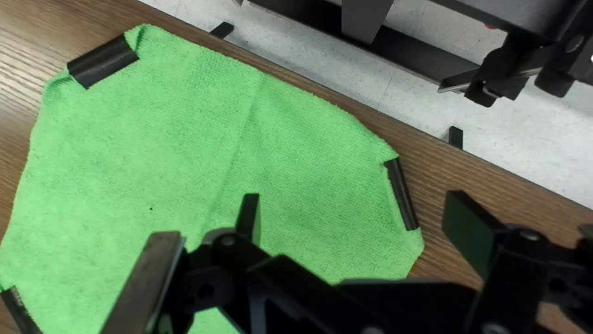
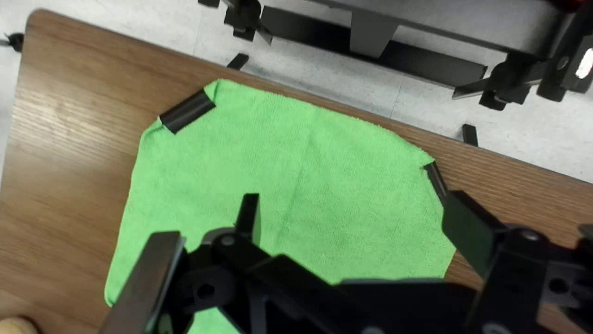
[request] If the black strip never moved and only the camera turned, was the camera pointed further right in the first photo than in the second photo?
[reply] yes
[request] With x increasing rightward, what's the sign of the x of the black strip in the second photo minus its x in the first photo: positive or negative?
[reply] positive
